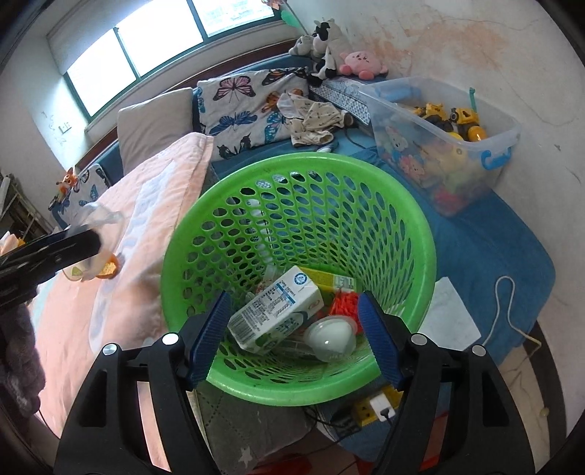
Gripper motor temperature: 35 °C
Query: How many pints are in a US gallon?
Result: There are 8 pints in a US gallon.
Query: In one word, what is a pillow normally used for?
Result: Sleeping
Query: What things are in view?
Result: Green basket, pillows, plush toys, plastic bin, window
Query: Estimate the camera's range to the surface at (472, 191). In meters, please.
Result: About 0.440 m.
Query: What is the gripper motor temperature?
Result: 35 °C
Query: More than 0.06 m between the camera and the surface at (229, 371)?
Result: Yes.
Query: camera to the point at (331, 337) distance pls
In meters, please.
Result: About 0.239 m.
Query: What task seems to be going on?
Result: Putting items into a basket
